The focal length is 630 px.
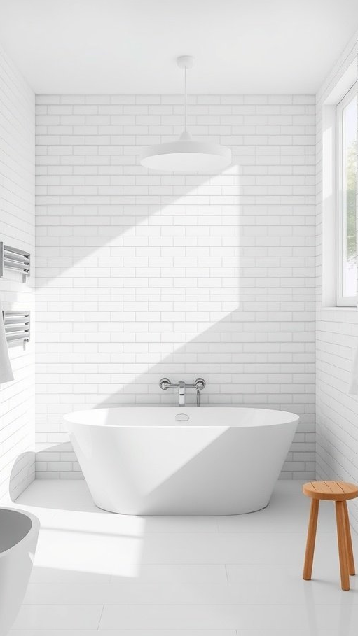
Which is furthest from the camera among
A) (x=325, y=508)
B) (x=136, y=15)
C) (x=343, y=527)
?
(x=325, y=508)

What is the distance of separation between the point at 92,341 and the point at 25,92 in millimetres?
2034

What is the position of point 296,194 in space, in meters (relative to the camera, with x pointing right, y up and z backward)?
(0.98, 1.03, -5.27)

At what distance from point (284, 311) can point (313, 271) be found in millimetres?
411

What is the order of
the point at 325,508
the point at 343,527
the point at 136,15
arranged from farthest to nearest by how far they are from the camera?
the point at 325,508
the point at 136,15
the point at 343,527

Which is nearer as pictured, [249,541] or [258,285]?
[249,541]

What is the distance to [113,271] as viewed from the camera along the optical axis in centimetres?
525

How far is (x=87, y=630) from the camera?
276cm

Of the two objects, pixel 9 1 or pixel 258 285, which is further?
pixel 258 285

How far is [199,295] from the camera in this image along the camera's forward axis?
5257 mm

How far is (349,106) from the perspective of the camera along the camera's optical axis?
15.4ft

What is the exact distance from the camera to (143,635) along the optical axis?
2.71 m

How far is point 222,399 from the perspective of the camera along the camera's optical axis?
5259mm

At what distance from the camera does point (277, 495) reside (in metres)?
4.79

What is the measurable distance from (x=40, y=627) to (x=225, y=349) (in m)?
2.90

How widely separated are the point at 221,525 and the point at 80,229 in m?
2.61

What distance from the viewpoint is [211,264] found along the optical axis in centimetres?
526

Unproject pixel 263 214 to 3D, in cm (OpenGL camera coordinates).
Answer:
(71, 86, -527)

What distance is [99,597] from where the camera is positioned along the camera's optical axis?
309 centimetres

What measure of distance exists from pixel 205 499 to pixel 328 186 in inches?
101

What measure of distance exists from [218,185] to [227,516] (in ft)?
8.64

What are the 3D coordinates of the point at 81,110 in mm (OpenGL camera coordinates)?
(-806, 1723, -5240)

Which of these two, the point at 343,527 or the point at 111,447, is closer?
the point at 343,527
